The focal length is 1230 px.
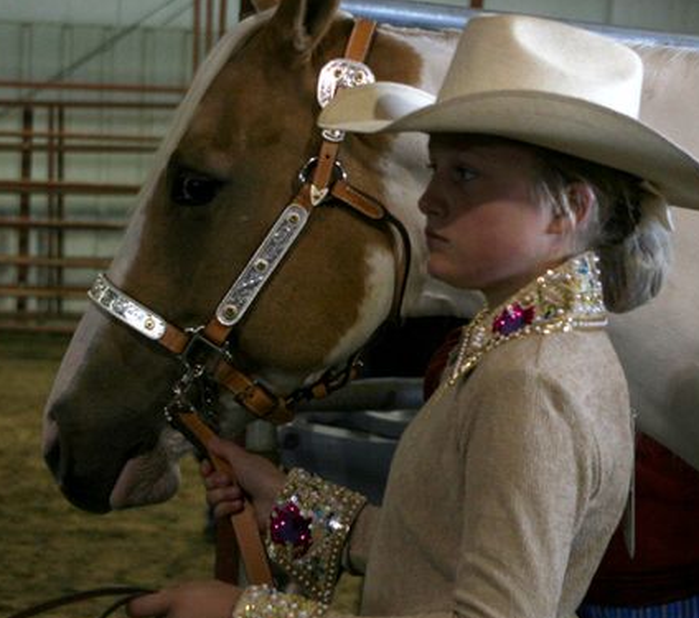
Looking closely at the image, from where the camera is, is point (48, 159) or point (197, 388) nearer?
point (197, 388)

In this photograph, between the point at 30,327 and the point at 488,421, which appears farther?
the point at 30,327

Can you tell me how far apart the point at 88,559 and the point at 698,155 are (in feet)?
11.0

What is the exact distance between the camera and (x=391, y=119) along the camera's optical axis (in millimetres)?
1428

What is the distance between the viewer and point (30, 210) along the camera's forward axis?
39.8 feet

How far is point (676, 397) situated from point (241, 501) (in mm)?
552

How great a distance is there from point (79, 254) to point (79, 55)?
6.74 feet

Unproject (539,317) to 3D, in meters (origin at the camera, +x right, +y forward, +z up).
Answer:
(0.17, 1.09, -0.01)

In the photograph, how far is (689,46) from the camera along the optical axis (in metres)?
1.83

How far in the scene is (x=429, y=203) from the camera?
1.15m

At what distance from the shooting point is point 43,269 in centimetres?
1203

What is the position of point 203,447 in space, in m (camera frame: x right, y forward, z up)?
(-0.19, 1.63, -0.18)

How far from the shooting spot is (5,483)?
213 inches

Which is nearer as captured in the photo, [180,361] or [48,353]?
[180,361]

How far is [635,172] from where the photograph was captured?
3.80 ft

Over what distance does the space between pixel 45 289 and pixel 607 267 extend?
10715 millimetres

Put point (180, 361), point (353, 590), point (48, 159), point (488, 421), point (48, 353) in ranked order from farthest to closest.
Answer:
point (48, 159) → point (48, 353) → point (353, 590) → point (180, 361) → point (488, 421)

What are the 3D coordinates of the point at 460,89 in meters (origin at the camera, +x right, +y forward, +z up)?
(0.11, 1.20, 0.21)

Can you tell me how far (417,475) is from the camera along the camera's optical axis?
1149 mm

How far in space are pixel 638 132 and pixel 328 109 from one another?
0.46m

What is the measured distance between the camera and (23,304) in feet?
37.6

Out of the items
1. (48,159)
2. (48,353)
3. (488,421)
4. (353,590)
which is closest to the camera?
(488,421)

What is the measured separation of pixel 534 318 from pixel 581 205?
0.42 ft
